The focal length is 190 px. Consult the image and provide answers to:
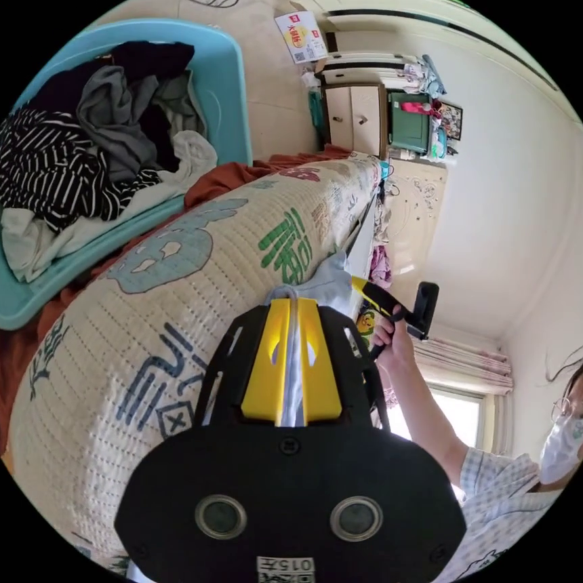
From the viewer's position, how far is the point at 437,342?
6.509ft

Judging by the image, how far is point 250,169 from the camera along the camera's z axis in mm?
332

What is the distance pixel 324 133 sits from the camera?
1.082 metres

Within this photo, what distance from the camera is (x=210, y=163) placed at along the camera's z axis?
383 millimetres

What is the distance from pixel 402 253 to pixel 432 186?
833mm

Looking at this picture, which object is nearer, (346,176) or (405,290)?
(346,176)

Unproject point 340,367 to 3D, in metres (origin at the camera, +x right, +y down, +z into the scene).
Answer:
(0.021, 0.032, 0.075)

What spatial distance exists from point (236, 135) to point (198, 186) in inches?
6.71

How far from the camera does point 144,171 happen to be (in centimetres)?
27.4

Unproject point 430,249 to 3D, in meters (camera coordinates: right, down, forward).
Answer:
(1.579, -0.491, 1.792)

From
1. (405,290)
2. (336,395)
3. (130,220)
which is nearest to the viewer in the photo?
(336,395)

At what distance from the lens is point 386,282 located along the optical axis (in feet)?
6.224

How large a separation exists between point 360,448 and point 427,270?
256.0 cm

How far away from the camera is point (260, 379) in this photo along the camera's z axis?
72 millimetres

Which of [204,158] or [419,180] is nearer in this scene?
[204,158]

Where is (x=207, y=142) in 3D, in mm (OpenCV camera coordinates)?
(-203, -363, 352)

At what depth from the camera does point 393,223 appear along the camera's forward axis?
1.721 meters

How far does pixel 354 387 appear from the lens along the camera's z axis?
2.61 inches

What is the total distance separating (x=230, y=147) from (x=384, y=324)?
0.497m

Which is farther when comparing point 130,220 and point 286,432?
point 130,220

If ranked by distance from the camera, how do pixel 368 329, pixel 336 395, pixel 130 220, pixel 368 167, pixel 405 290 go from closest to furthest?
pixel 336 395 < pixel 130 220 < pixel 368 167 < pixel 368 329 < pixel 405 290

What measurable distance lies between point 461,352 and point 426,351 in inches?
22.91

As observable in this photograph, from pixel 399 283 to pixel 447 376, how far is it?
1.371 metres
